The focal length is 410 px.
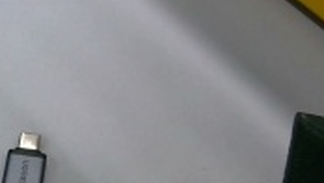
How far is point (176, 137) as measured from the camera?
16.6 centimetres

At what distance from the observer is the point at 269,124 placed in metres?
0.183

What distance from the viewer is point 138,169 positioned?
0.154 metres

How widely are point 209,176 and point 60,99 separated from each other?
0.065 m

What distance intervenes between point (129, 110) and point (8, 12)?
7.1 centimetres

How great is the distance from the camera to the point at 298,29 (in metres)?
0.220

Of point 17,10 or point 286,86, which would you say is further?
point 286,86

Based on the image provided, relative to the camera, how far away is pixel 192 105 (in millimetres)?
177

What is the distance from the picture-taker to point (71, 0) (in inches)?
7.41

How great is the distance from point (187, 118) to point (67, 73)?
53 mm

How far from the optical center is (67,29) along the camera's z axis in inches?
7.04

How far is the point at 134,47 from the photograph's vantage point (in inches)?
7.25

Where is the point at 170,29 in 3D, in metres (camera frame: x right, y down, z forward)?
(0.003, -0.029, 0.196)

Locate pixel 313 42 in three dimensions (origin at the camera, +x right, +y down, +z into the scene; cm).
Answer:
(7.2, -2.4, 21.8)

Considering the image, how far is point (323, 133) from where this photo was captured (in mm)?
90

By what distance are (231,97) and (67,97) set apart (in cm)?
7.1

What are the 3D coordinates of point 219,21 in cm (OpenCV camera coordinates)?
(2.6, -3.4, 20.7)

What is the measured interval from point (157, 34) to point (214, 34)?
0.029 metres

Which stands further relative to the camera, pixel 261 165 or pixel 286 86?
pixel 286 86
